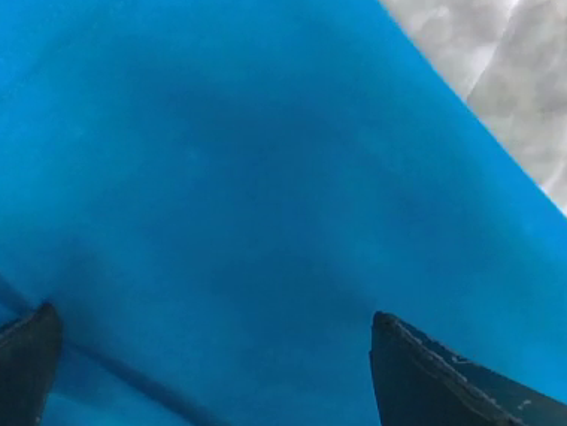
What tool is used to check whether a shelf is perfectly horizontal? A spirit level.
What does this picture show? A smooth blue cloth fills most of the view, with a pale grey, patterned surface at the upper right and dark gripper fingers at the bottom corners.
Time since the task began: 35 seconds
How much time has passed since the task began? 35 seconds have passed since the task began.
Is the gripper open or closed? It is open.
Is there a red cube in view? No, there isn't.
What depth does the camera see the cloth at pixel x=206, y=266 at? about 0.148 meters
